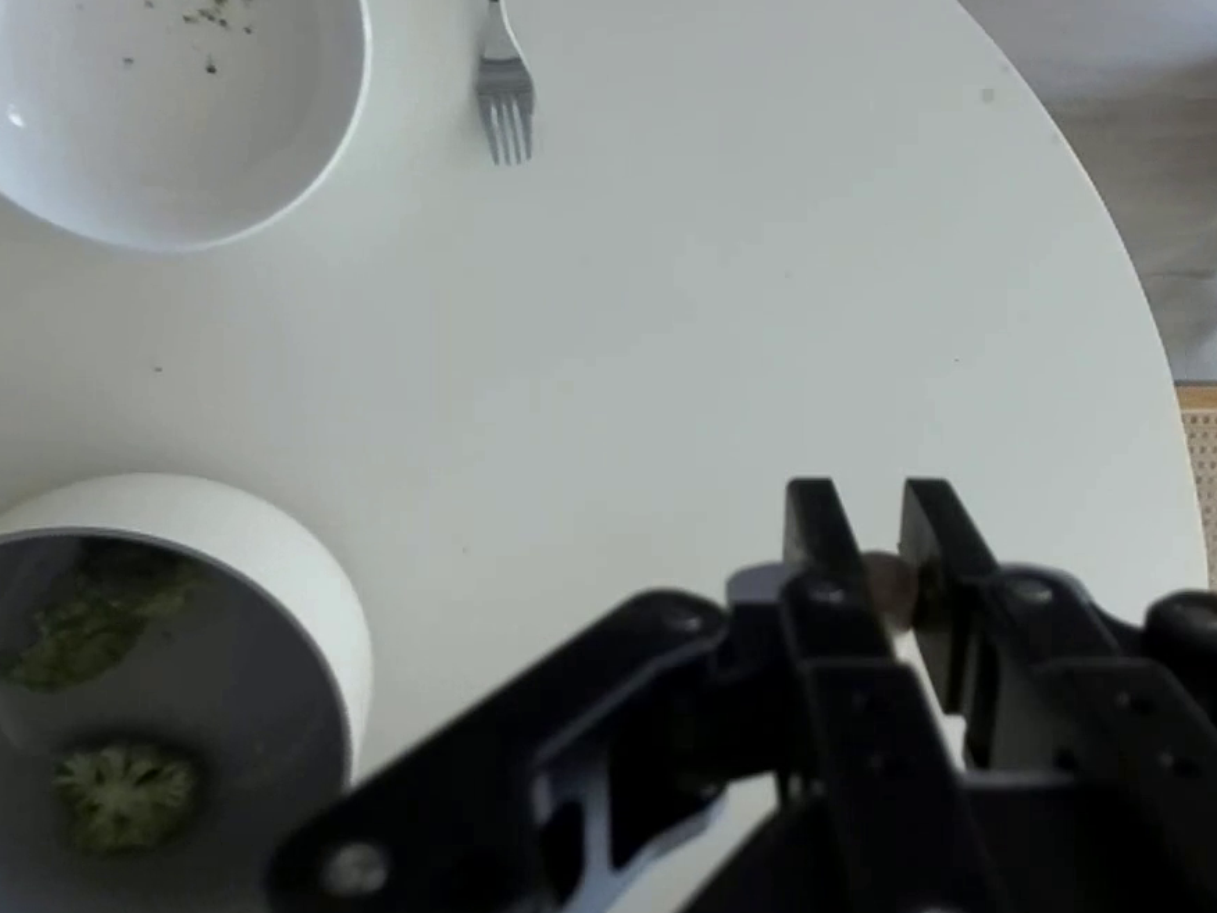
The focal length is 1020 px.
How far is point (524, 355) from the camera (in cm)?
52.3
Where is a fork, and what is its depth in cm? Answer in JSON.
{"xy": [503, 81], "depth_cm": 48.7}
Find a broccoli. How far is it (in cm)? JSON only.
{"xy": [127, 783], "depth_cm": 48.9}
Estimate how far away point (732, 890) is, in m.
0.084
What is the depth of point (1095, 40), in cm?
135.4
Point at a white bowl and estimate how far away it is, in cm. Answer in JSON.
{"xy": [152, 150], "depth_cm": 46.2}
